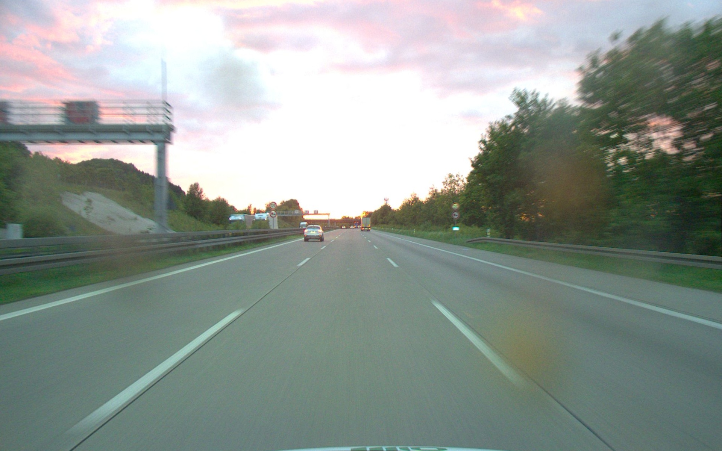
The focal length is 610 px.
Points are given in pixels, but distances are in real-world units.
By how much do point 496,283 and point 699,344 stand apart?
8.72 m

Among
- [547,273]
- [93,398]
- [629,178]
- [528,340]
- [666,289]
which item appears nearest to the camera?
[93,398]

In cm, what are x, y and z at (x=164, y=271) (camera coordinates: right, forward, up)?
(-683, 2049, -159)

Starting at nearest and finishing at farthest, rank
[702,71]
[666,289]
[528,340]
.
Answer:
1. [528,340]
2. [666,289]
3. [702,71]

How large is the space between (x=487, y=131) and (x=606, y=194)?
827 inches

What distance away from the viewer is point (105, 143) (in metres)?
28.2

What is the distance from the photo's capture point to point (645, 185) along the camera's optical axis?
89.2ft

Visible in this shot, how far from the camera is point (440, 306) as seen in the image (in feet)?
38.5

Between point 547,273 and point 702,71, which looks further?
point 702,71

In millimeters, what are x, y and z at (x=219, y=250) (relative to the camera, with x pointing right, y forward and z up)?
(-8367, 34399, -1526)

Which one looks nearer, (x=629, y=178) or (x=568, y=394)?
(x=568, y=394)

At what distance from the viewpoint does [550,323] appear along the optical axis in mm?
9865

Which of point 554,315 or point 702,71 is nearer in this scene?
point 554,315

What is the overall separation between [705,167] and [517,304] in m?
15.9

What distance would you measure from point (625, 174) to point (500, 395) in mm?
31201

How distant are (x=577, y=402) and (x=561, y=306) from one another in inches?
266

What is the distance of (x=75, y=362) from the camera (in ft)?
22.4

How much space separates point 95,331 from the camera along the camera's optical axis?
29.0ft

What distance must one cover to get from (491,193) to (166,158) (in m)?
34.8

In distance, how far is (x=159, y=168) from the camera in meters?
27.7

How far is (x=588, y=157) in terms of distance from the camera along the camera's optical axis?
1364 inches

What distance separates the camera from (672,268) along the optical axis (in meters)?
18.6

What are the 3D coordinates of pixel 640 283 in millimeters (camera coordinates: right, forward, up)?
(7427, 16458, -1602)
